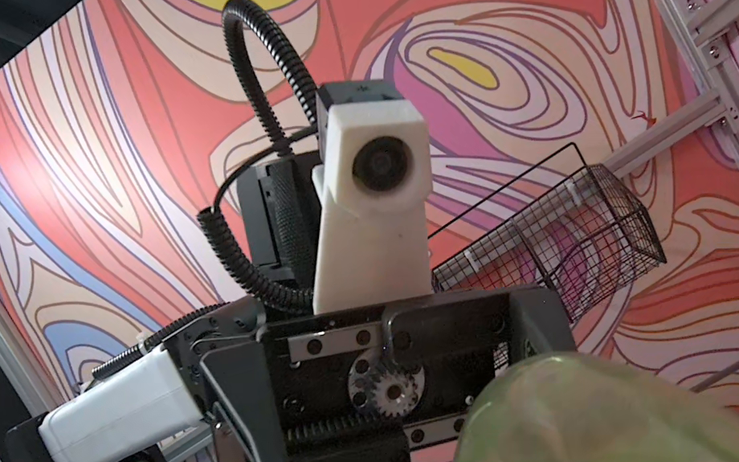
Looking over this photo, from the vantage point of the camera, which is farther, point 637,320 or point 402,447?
point 637,320

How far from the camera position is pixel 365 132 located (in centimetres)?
18.4

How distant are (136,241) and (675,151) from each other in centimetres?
75.0

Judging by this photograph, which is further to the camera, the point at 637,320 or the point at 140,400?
the point at 637,320

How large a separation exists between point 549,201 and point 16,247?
75.5cm

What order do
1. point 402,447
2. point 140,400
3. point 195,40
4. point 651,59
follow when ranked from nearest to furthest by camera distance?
1. point 402,447
2. point 140,400
3. point 651,59
4. point 195,40

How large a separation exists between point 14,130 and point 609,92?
82.1 centimetres

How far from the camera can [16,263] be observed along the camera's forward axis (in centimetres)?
84.3

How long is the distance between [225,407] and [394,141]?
3.87 inches

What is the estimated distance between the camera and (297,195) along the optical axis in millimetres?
272

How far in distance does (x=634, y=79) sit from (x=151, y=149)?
0.659 m

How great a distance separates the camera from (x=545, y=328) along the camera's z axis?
0.192 meters

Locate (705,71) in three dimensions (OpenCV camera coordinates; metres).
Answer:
(0.423, -0.185, 0.659)

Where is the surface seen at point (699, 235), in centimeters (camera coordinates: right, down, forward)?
(44.2, 0.5, 68.1)

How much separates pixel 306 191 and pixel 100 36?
0.671 metres

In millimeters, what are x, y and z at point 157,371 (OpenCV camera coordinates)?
(-130, 84, 344)

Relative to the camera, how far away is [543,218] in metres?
0.691

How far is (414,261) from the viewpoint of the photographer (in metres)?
0.216

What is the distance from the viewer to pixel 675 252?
2.254ft

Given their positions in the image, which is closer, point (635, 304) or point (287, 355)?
point (287, 355)

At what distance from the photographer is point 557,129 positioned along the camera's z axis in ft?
2.338

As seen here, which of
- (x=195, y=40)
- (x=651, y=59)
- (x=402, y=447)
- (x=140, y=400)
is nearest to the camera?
(x=402, y=447)

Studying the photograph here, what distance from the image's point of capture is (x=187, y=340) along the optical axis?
323 millimetres
